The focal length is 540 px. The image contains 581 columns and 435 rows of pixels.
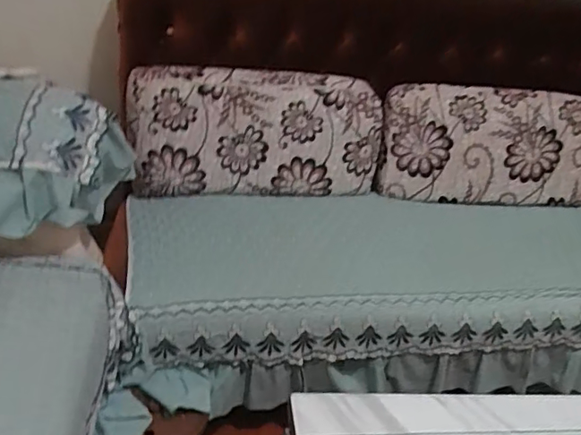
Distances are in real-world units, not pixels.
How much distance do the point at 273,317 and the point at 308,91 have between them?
0.657 m

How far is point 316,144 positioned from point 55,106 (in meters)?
0.714

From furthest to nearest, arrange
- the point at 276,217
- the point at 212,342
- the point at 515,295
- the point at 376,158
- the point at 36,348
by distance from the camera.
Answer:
1. the point at 376,158
2. the point at 276,217
3. the point at 515,295
4. the point at 212,342
5. the point at 36,348

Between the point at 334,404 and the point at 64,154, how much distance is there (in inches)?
26.36

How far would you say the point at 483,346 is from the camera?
49.55 inches

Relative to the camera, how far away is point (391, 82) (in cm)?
169.7

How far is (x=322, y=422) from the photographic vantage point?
0.781 meters

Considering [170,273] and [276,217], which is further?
[276,217]

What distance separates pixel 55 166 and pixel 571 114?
1427mm

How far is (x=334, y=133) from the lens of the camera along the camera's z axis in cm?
150.7

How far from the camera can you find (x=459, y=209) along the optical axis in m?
1.616

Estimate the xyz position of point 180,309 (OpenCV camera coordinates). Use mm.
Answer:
(-226, 188, 1104)

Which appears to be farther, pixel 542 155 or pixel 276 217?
pixel 542 155

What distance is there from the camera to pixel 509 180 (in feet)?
5.400

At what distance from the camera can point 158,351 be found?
43.71 inches

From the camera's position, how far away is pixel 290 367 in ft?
3.935

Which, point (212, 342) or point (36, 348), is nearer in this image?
point (36, 348)

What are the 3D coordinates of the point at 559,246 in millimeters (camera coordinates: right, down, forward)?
(727, 78, 1495)

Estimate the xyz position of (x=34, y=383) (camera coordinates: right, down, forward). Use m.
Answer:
(-0.388, 0.251, 0.808)

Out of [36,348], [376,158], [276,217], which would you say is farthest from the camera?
[376,158]

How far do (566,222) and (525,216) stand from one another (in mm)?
109

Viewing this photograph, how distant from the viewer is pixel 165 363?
1.135 meters

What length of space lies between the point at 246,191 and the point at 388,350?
1.947 feet
